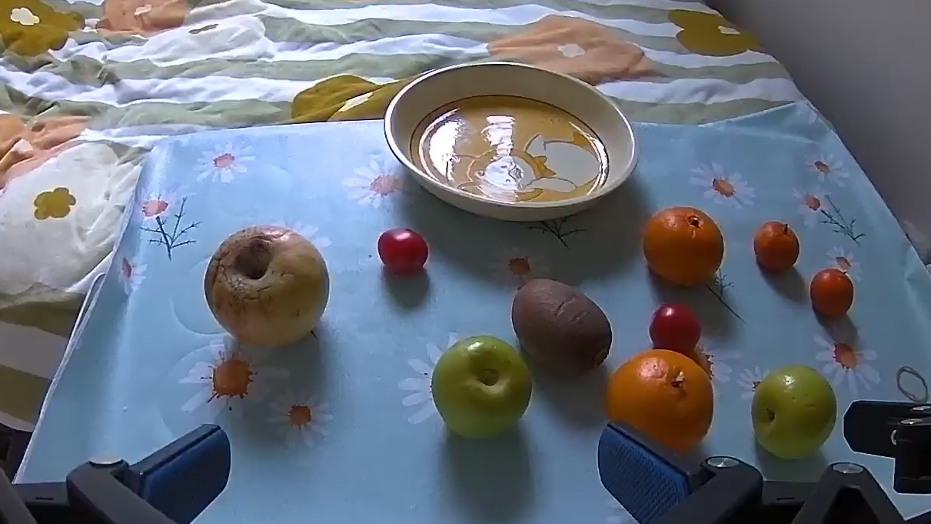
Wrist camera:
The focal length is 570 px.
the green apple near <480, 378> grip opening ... 0.049m
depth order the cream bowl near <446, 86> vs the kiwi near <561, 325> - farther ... The cream bowl
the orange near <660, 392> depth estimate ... 0.266m
